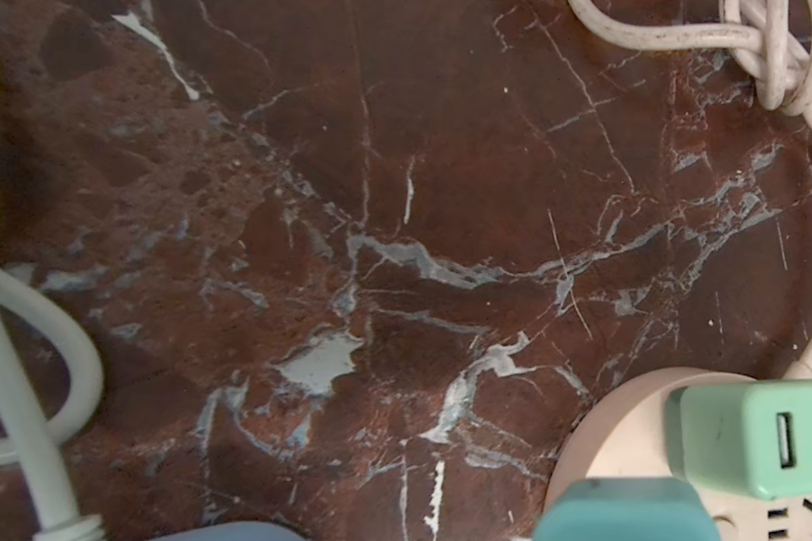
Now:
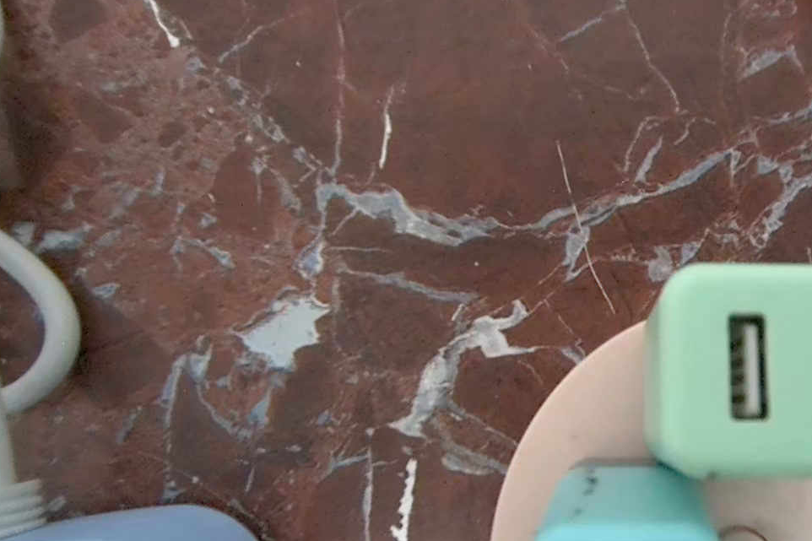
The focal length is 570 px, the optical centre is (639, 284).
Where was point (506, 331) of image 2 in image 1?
[513, 355]
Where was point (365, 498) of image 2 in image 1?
[401, 497]
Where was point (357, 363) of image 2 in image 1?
[390, 386]
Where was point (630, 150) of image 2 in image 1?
[600, 219]
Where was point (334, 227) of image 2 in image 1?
[365, 272]
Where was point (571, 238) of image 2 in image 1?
[560, 283]
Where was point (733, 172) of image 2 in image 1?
[670, 238]
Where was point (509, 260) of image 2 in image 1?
[514, 300]
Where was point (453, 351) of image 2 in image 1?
[472, 373]
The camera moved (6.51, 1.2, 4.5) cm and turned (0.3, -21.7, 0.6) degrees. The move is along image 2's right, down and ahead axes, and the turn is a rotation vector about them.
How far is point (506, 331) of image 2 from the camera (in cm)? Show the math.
In image 1: (513, 355)
Lens distortion: small
Without the rotation = (513, 355) rotated by (-0.3, 21.7, -0.6) degrees = (732, 357)
Parallax in x = 732 - 506 = 226 px
Pixels from centre = 732 - 639 = 93 px
Depth = (focal length × move right - pixels from centre × move ahead) / parallax = (570 × 6.51 - 93 × 4.5) / 226 = (3710.7 - 418.5) / 226 = 3292.2 / 226 = 14.6 cm
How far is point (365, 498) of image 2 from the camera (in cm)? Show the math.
In image 1: (401, 497)
Lens distortion: small, but non-square pixels can throw off triangulation
Depth by eye ≈ 14.1 cm
